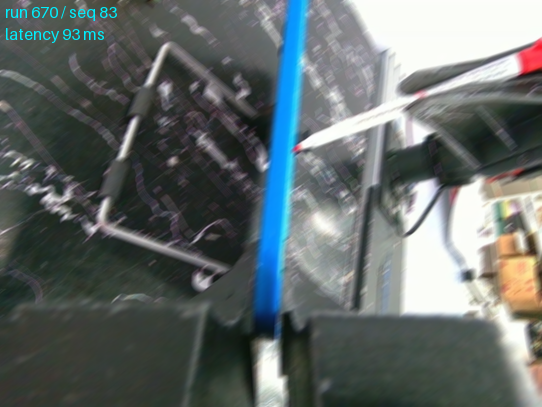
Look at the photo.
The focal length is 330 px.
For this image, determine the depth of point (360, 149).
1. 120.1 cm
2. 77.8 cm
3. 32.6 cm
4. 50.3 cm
4. 50.3 cm

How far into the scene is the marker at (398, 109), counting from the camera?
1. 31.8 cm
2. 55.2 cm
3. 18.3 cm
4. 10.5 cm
3. 18.3 cm

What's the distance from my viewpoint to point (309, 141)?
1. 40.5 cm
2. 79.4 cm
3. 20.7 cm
3. 20.7 cm

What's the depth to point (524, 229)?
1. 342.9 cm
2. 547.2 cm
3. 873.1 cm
1. 342.9 cm

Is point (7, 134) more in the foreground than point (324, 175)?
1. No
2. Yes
2. Yes

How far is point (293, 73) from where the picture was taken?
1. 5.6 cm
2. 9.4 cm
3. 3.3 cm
2. 9.4 cm

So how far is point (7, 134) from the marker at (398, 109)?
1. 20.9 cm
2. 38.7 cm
1. 20.9 cm

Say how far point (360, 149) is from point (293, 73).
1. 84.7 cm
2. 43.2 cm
2. 43.2 cm

